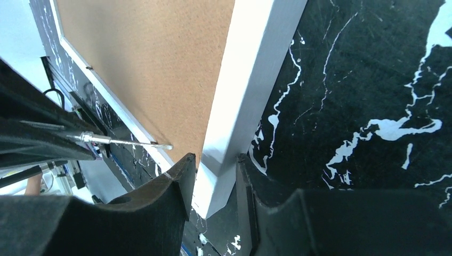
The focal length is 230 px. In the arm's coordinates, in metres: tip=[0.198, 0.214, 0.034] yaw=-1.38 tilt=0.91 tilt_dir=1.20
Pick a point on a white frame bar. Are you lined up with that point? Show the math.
White frame bar: at (266, 18)
Spot straight below the gripper: (214, 157)
Gap right in the image: about 0.035 m
Gap up in the image: about 0.081 m
Image right, in the arm's axes = (cos(yaw), sin(yaw)) = (cos(-1.38), sin(-1.38)) = (0.190, -0.982)
Image up, in the arm's axes = (-sin(yaw), cos(yaw)) = (0.982, 0.190)
Move = gap right * image right + gap up * image up = 0.035 * (0.190, -0.982) + 0.081 * (0.982, 0.190) = (0.086, -0.019) m
New position = tip + move = (0.198, 0.214) + (0.086, -0.019) = (0.284, 0.195) m
Length of the move = sqrt(0.086^2 + (-0.019)^2) = 0.088 m
Lined up (within 0.02 m)? 0.088 >= 0.02, so no
